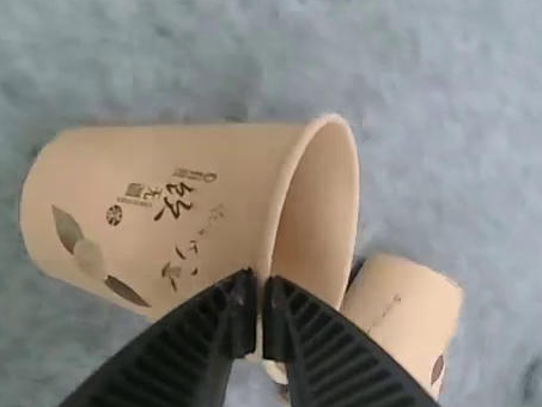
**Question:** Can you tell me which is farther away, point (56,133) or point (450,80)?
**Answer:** Point (450,80)

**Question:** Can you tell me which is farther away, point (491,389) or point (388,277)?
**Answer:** Point (491,389)

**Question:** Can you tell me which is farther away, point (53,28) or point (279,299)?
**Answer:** Point (53,28)

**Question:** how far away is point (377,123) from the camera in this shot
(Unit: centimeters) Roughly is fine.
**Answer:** 28 cm

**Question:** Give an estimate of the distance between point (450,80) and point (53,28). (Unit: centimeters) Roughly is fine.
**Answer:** 22 cm

